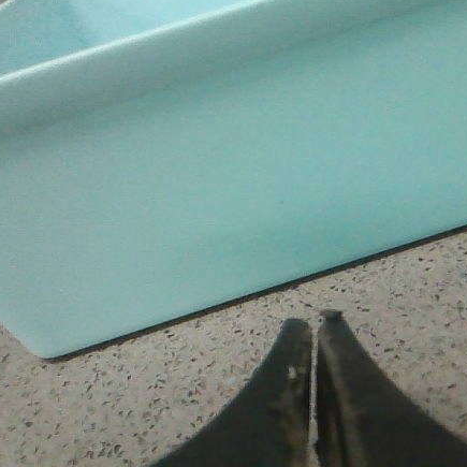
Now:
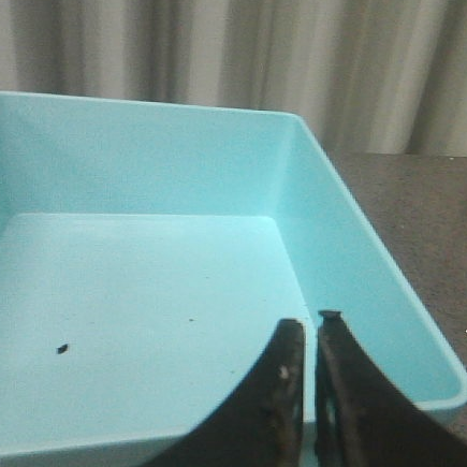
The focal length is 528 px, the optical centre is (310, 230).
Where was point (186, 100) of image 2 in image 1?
out of view
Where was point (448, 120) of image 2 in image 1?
out of view
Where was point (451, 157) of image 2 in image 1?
out of view
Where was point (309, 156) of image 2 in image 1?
out of view
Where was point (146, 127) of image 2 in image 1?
out of view
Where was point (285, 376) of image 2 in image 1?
on the gripper
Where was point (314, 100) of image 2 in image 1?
out of view
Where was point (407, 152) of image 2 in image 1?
out of view
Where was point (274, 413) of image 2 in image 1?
on the gripper
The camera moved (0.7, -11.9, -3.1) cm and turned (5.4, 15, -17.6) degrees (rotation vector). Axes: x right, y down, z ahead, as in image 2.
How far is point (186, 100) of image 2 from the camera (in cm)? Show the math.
Match in image 1: out of view, so can't triangulate
Depth ≈ 60.8 cm
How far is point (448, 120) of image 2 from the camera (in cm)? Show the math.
Match in image 1: out of view, so can't triangulate
Depth ≈ 67.9 cm
